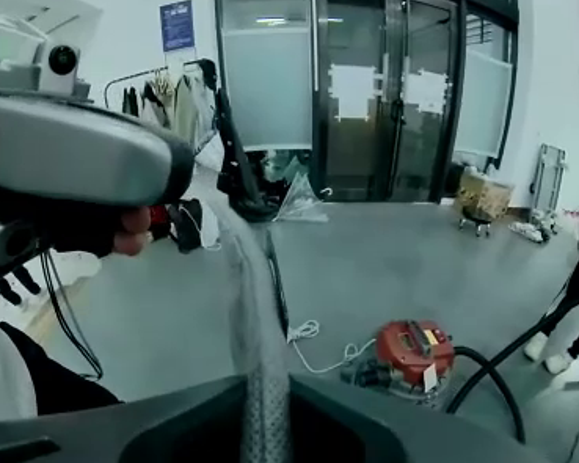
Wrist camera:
What distance is pixel (x=400, y=118) from the camera at? [meters] Round it.
Answer: 2.5 m
What's the distance from my viewpoint to pixel (x=265, y=214)? [meters] Round it.
Answer: 2.5 m
Length of the straight line joining pixel (x=400, y=118) and pixel (x=187, y=229)? [meters] Round it.
Answer: 2.5 m
Quick sanity check: pixel (x=457, y=391) more than 0.4 m out from the camera? Answer yes or no.
Answer: yes
What is the depth value of pixel (x=407, y=355)? [meters] Round it.
Answer: 0.6 m
Distance of pixel (x=187, y=229) from the lens? [meters] Round it.
Answer: 1.9 m
How far is pixel (x=338, y=83) from where the picture was taken? [meters] Round it.
Answer: 2.3 m
